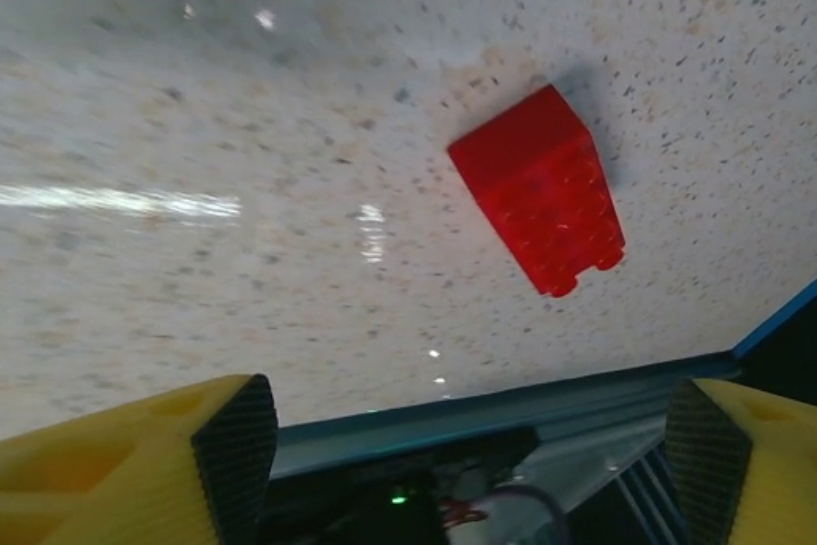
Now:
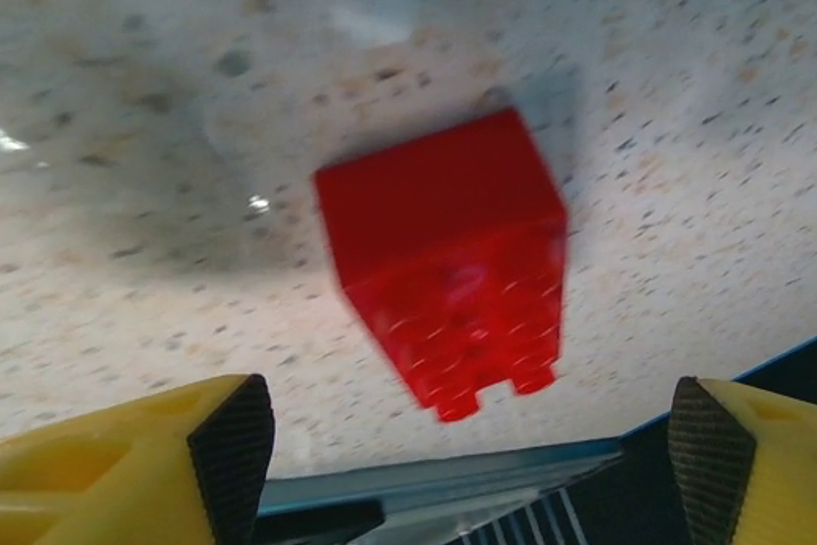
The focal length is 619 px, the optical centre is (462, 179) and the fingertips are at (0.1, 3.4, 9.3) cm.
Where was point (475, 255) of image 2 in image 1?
[543, 169]
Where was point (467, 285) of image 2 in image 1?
[544, 192]
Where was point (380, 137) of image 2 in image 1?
[479, 118]
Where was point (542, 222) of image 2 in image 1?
[576, 144]
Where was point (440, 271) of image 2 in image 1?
[525, 185]
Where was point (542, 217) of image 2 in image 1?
[575, 140]
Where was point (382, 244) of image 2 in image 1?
[492, 174]
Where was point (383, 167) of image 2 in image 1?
[483, 134]
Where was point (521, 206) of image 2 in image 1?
[561, 136]
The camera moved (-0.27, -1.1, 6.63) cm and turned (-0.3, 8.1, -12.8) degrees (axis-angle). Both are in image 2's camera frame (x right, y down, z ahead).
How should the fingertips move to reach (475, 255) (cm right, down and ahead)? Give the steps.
Match in image 1: (543, 169)
Lens distortion: small
Without the rotation = (543, 169) rotated by (0.3, -8.1, 12.8) degrees = (456, 174)
Disparity in y = 174 - 255 = -81 px
Pixels from centre = 174 - 179 = -5 px
Depth = (focal length · move down - pixels from centre · move ahead) / disparity = (619 · (-1.1) - (-5) · 6.63) / (-81) = (-680.9 - (-33.15)) / (-81) = -647.75 / (-81) = 8.0 cm
Right of the camera = (x - centre x) · depth / focal length = (475 - 462) · 8.0 / 619 = 0.2 cm
Down from the camera = (y - centre y) · depth / focal length = (255 - 179) · 8.0 / 619 = 1.0 cm
From the fingertips = (right, down, depth) - fingertips = (0.2, 1.0, 8.0) - (0.1, 3.4, 9.3) = (0.1, -2.4, -1.3) cm
Between the fingers? no
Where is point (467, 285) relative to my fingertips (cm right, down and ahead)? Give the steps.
Match in image 1: (544, 192)
Lens distortion: small
Without the rotation = (544, 192) rotated by (0.3, -8.1, 12.8) degrees = (452, 197)
Disparity in y = 197 - 285 = -88 px
Pixels from centre = 197 - 179 = 18 px
Depth = (focal length · move down - pixels from centre · move ahead) / disparity = (619 · (-1.1) - 18 · 6.63) / (-88) = (-680.9 - 119.34) / (-88) = -800.24 / (-88) = 9.1 cm
Right of the camera = (x - centre x) · depth / focal length = (467 - 462) · 9.1 / 619 = 0.1 cm
Down from the camera = (y - centre y) · depth / focal length = (285 - 179) · 9.1 / 619 = 1.6 cm
From the fingertips = (right, down, depth) - fingertips = (0.1, 1.6, 9.1) - (0.1, 3.4, 9.3) = (0.0, -1.8, -0.2) cm
Between the fingers? maybe
